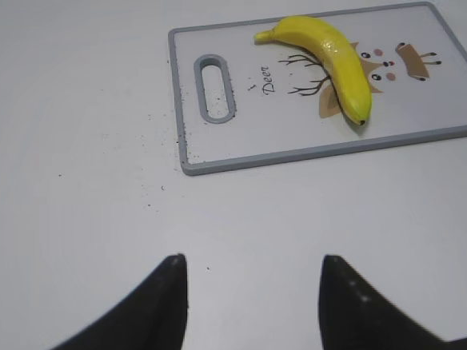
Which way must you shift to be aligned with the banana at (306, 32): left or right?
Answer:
Going by the photo, right.
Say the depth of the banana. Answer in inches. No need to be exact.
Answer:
Maybe 18 inches.
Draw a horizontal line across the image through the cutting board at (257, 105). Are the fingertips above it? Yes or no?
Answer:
No.
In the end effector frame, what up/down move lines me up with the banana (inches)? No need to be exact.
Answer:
Approximately 3 inches up.
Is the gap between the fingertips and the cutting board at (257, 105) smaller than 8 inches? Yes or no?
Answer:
No.
